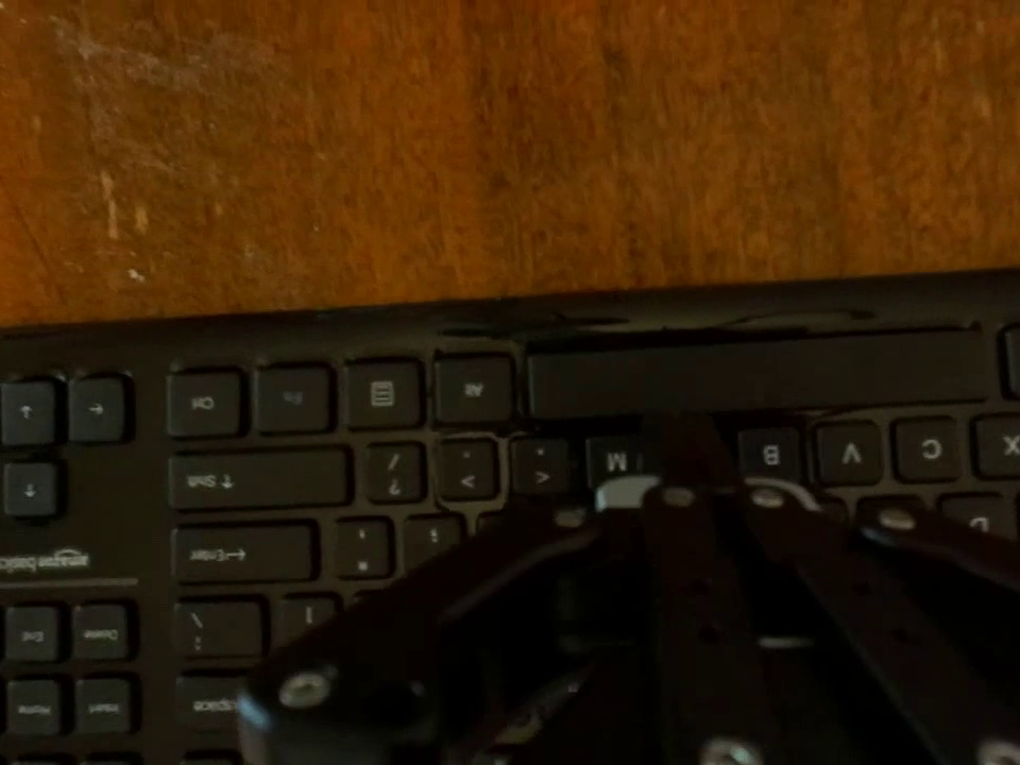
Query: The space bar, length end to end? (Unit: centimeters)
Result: 11.1 cm
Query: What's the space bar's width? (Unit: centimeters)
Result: 1.7 cm
